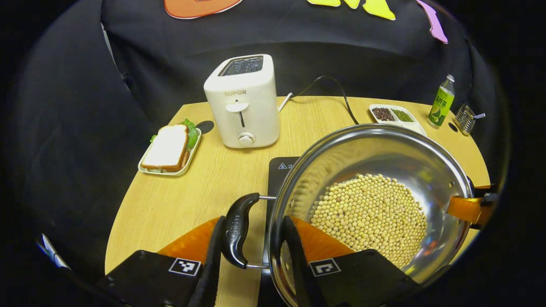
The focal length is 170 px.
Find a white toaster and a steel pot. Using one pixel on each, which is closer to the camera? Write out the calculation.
White toaster: pixel (239, 86), depth ~ 23.1 cm
Steel pot: pixel (371, 147), depth ~ 18.3 cm
Compare the depths: 18.3 < 23.1
Closer to the camera: steel pot
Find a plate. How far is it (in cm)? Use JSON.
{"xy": [144, 170], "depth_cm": 29.0}
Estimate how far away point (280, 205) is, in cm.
13.2
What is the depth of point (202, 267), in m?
0.07
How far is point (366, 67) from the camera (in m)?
0.42
